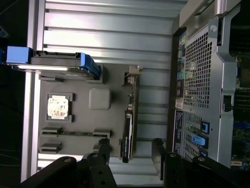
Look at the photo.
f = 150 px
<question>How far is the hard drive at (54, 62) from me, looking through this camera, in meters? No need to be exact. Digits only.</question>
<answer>0.19</answer>
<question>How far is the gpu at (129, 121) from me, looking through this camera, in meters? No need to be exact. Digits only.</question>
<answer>0.27</answer>
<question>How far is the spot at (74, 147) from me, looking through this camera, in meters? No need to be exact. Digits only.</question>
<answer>0.35</answer>
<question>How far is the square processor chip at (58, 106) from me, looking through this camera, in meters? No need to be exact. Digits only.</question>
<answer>0.33</answer>
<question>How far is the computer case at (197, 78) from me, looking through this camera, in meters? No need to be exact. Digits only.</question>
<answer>0.24</answer>
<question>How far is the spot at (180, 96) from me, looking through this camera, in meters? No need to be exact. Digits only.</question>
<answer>0.31</answer>
